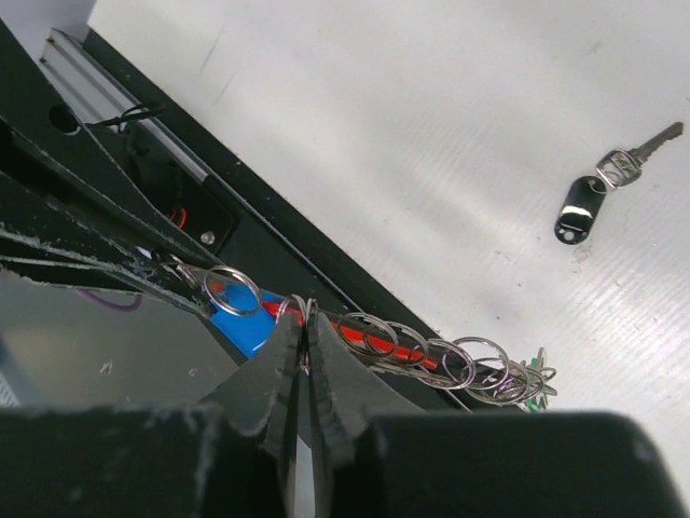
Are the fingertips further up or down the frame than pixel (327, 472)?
In the frame, the fingertips appear further up.
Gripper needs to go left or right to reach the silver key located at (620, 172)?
For the silver key located at (620, 172), it's right.
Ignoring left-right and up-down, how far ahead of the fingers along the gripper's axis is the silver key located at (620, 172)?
16.3 centimeters.
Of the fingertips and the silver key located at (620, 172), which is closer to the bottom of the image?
The fingertips are nearer the bottom of the image than the silver key located at (620, 172).
